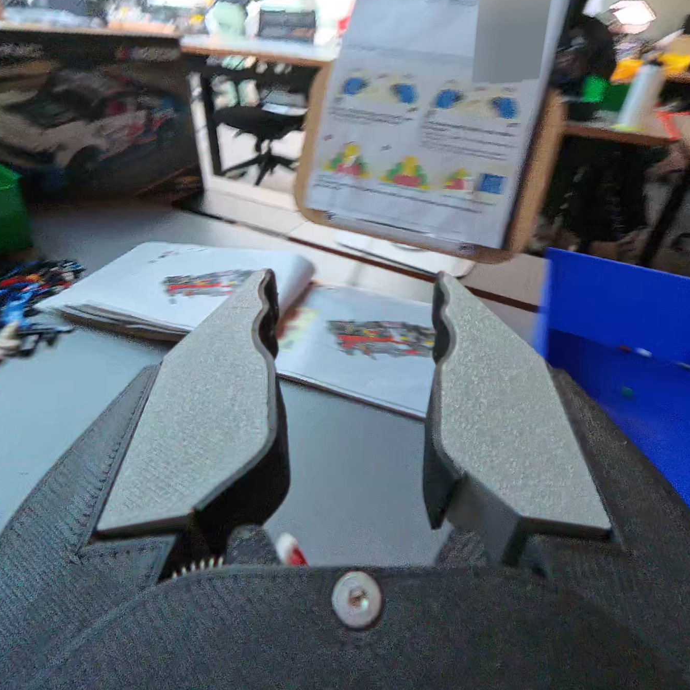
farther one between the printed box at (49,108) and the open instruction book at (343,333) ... the printed box
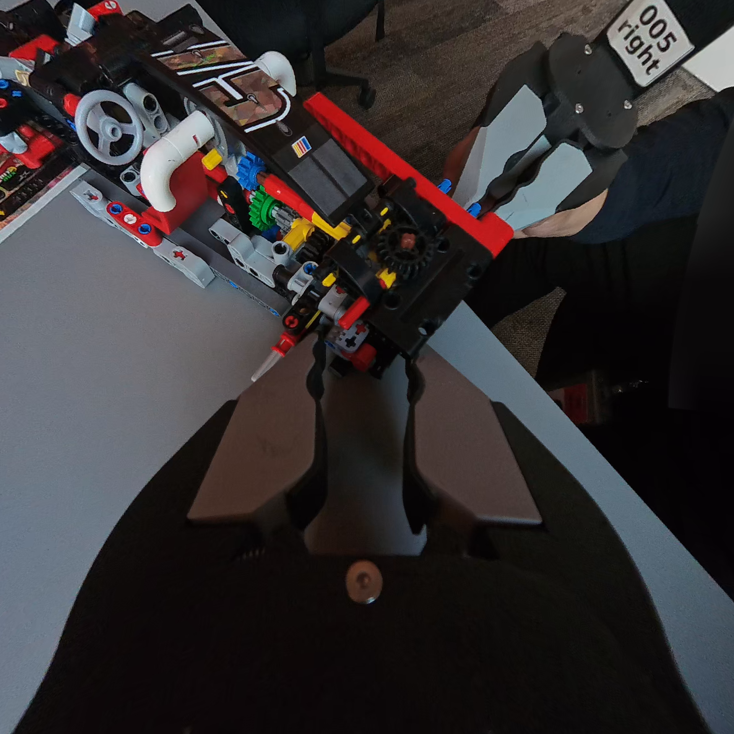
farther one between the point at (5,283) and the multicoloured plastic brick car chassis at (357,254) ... the point at (5,283)
